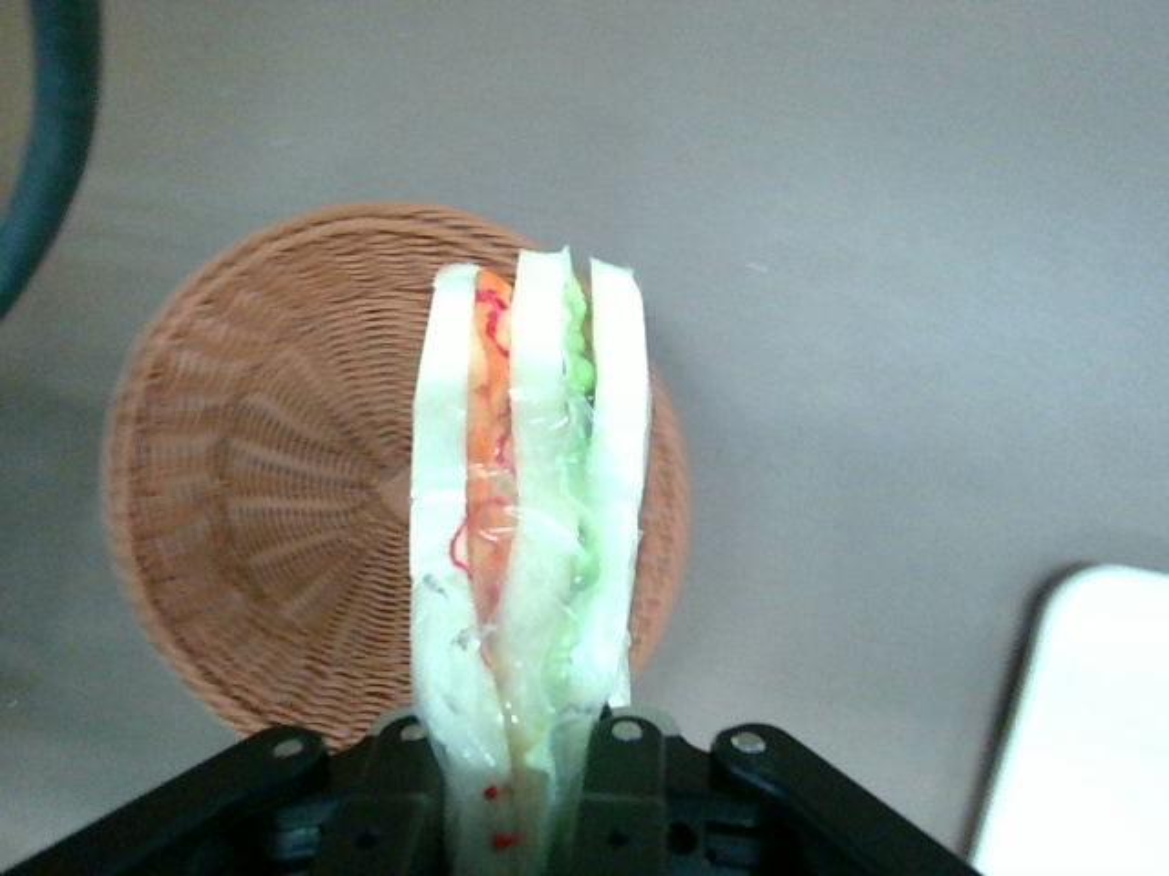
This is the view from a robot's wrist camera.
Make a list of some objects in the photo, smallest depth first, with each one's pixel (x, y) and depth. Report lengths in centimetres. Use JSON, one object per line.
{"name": "brown wicker basket", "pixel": [256, 458], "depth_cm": 39.2}
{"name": "white rectangular object", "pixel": [1080, 783], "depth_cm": 39.5}

